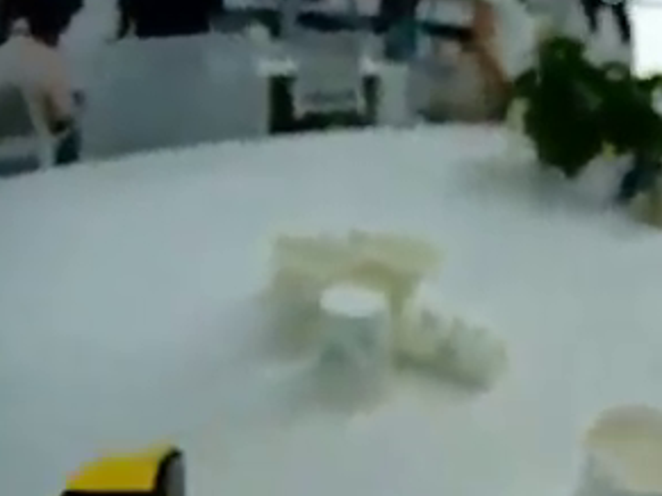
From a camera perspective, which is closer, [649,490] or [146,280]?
[649,490]

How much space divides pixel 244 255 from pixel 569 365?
0.400 meters

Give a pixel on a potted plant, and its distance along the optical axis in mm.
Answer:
[601,117], 701 mm

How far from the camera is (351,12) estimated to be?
522.9cm

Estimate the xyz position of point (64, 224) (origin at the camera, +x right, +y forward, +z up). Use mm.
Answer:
(-430, 690, 37)

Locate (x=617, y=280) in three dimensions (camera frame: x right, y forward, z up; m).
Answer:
(0.372, 0.555, -0.044)

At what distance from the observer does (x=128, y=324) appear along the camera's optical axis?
46.4cm

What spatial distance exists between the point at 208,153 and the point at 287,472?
33.67 inches

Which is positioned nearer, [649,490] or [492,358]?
[649,490]

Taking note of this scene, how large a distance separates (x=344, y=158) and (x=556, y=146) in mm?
442

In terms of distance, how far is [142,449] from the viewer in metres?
0.322

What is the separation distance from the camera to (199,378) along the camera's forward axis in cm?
39.6

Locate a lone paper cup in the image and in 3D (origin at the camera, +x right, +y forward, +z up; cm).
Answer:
(642,478), at (15.6, 19.5, -12.4)

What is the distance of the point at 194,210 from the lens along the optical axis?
2.439ft

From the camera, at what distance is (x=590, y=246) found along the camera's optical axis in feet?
2.131

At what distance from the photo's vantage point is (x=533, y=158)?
1.125 meters

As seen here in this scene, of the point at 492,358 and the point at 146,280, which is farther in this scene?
the point at 146,280

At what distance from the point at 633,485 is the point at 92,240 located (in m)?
0.679

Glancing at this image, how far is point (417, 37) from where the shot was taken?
564.1cm
